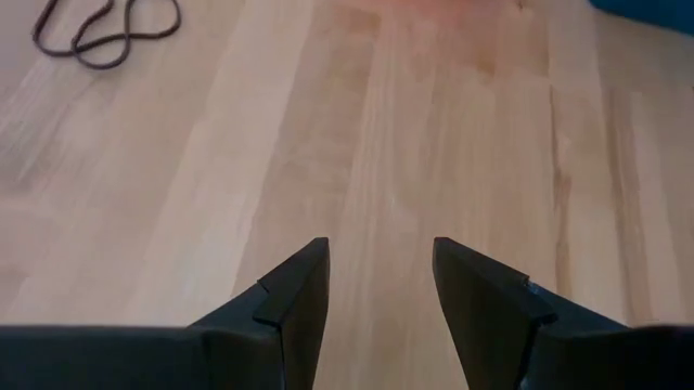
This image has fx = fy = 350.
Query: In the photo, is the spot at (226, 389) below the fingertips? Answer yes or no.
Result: Yes
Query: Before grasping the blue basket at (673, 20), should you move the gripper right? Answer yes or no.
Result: Yes
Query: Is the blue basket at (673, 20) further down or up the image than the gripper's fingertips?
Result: Up
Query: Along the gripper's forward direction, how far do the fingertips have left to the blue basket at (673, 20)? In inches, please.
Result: ~10.0 inches
